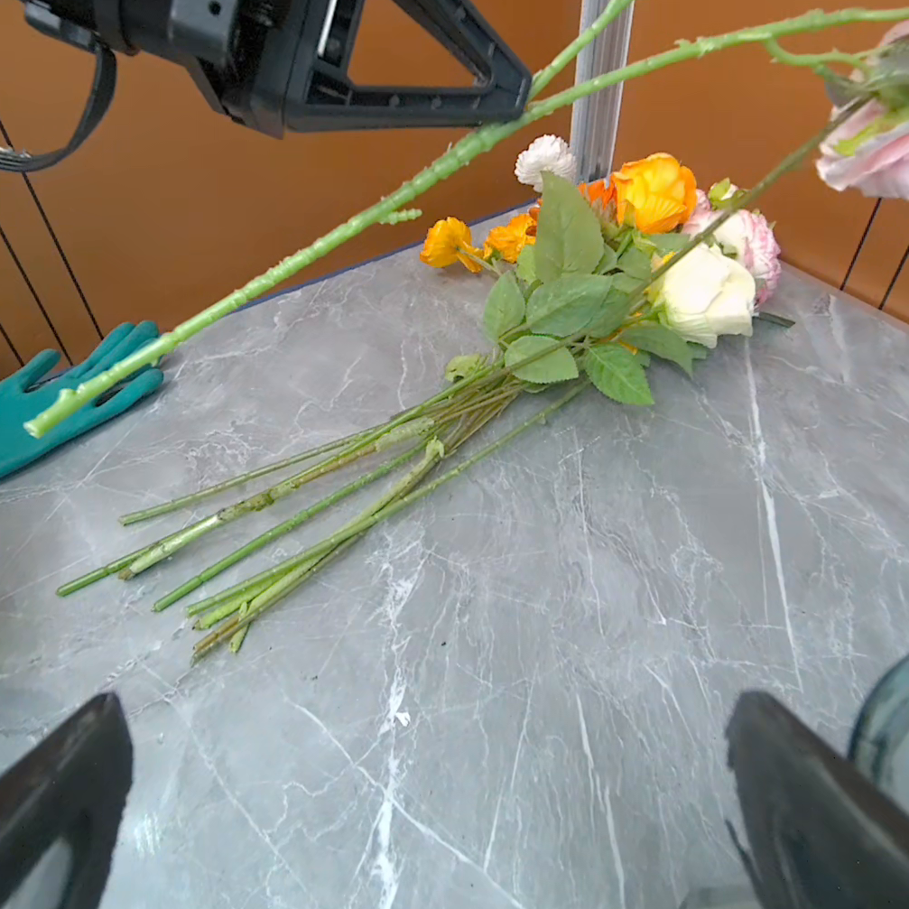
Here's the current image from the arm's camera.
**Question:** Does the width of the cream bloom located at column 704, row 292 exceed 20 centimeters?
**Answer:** no

